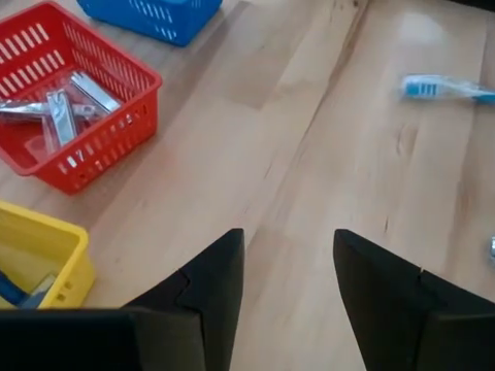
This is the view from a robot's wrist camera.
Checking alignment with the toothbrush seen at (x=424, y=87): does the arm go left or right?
I'd say right.
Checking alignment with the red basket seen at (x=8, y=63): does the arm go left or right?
I'd say left.
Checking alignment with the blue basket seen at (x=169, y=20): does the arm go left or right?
I'd say left.
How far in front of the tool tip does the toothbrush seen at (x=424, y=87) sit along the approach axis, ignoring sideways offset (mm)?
231 mm ahead.
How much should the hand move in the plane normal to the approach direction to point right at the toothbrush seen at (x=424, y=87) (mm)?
Aligning the claw with the toothbrush seen at (x=424, y=87) in the gripper frame takes 144 mm to the right and 39 mm up.
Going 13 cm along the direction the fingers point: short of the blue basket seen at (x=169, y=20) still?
Yes.
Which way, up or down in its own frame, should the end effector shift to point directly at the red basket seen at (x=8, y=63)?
To aim directly at the red basket seen at (x=8, y=63), the end effector must shift, in its own frame, up.
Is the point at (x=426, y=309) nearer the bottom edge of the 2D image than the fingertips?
Yes.
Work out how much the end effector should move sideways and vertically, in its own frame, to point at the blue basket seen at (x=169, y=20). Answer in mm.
Move the gripper 98 mm to the left and 99 mm up.
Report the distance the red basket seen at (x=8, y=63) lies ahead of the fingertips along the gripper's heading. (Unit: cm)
I'd say 20.5 cm.
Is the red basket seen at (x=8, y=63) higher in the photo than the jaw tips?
Yes.
